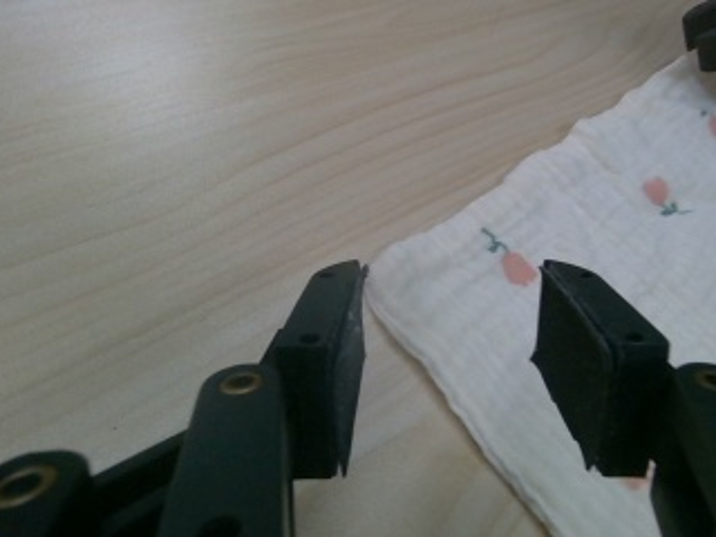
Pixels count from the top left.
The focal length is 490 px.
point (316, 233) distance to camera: 170 millimetres
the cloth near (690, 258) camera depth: 201 millimetres
